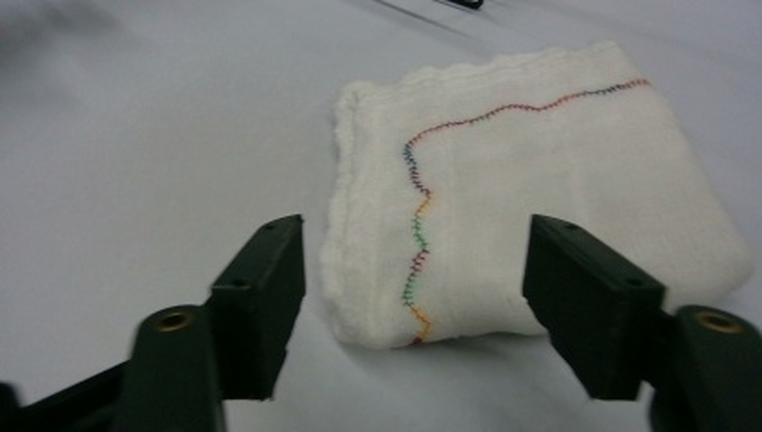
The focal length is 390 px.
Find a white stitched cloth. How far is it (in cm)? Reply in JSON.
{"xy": [480, 146], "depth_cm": 16.3}
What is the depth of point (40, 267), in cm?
18.0
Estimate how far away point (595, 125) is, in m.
0.161
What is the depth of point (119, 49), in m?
0.281
